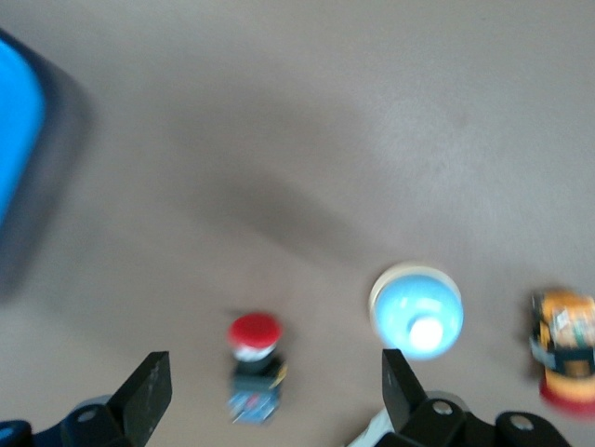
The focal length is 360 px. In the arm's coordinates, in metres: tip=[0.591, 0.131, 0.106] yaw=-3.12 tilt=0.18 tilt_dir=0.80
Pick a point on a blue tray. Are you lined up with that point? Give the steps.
Blue tray: pixel (21, 93)
Going straight down, the gripper lands at: (301, 272)
Gap right in the image ≈ -0.170 m
Gap up in the image ≈ 0.127 m
Image right, in the arm's axes = (cos(yaw), sin(yaw)) = (cos(-3.12), sin(-3.12)) = (-1.000, -0.022)
Image up, in the arm's axes = (-sin(yaw), cos(yaw)) = (0.022, -1.000)
Move = gap right * image right + gap up * image up = -0.170 * (-1.000, -0.022) + 0.127 * (0.022, -1.000) = (0.173, -0.123) m
Goal = tip + move = (0.591, 0.131) + (0.173, -0.123) = (0.764, 0.008) m
Length of the move = sqrt(0.173^2 + (-0.123)^2) = 0.212 m
Lined up (within 0.02 m)? 0.212 >= 0.02, so no
